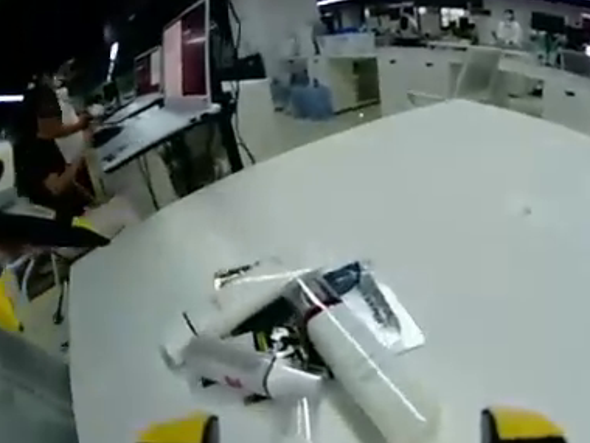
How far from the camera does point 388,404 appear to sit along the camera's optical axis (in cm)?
17.5

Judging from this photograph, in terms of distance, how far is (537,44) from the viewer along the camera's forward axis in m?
3.421

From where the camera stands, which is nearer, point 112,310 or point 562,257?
point 562,257

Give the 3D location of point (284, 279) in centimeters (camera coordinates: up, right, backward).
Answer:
(-5.5, -1.0, -31.2)

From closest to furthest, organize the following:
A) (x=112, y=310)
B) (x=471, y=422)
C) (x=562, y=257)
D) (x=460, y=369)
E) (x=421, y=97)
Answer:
1. (x=471, y=422)
2. (x=460, y=369)
3. (x=562, y=257)
4. (x=112, y=310)
5. (x=421, y=97)

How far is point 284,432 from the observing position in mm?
203

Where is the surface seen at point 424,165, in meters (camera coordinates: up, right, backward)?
(0.102, 0.219, -0.526)

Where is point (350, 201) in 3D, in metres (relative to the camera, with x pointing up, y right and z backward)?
(0.030, 0.079, -0.465)

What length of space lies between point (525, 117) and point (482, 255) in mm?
713

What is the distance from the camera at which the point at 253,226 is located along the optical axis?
0.460 metres

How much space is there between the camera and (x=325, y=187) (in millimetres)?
519

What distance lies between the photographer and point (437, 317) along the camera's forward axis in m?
0.261

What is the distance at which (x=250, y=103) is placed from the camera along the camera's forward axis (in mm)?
1992

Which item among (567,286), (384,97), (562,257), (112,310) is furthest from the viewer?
(384,97)

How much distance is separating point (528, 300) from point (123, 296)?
0.483 m

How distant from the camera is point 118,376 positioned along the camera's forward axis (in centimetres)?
27.7

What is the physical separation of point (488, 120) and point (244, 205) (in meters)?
0.660

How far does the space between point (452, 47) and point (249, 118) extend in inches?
147.95

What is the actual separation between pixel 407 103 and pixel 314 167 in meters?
2.356

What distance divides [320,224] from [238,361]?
23.6 cm

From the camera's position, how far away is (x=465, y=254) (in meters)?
0.323

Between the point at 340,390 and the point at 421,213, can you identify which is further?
the point at 421,213

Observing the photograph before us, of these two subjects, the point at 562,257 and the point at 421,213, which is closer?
the point at 562,257
